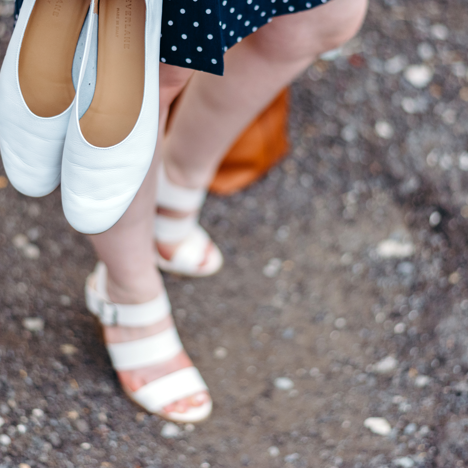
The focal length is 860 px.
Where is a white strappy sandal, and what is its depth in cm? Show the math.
Pixel: (147, 351)
Edge pixels: (93, 272), (195, 421)
Size in pixels = √((195 − 93)² + (421 − 272)²) = 181 px
Physical size ≈ 20.3 cm
Distance from the camera = focal length × physical size ÷ size in pixels = 860 × 20.3 ÷ 181 = 96.5 cm
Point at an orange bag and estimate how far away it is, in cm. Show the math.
Pixel: (255, 148)
Edge pixels: (221, 194), (289, 89)
Size in pixels = √((289 − 221)² + (194 − 89)²) = 125 px
Physical size ≈ 17.6 cm
Distance from the camera = focal length × physical size ÷ size in pixels = 860 × 17.6 ÷ 125 = 121.1 cm
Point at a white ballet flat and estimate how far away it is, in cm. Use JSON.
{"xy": [114, 101], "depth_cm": 72.1}
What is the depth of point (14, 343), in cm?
102.1
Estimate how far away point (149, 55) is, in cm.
71.2
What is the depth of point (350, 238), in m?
1.197
